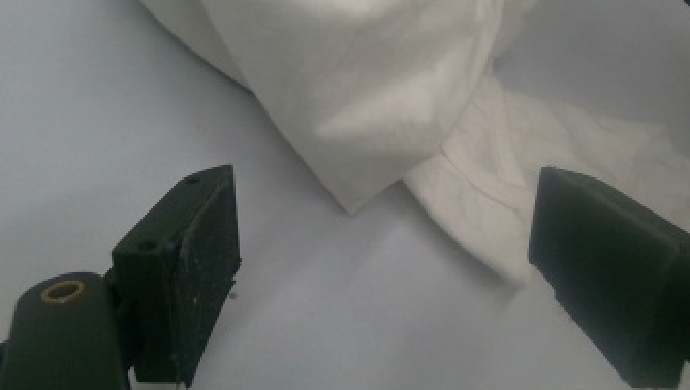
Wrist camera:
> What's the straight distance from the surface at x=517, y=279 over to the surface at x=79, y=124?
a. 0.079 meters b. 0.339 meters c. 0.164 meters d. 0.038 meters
c
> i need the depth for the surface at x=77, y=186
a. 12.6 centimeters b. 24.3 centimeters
a
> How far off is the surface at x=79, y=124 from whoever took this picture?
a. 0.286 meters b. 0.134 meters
b
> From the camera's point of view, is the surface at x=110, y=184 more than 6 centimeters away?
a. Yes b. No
a
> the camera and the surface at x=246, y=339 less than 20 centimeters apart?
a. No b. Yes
b
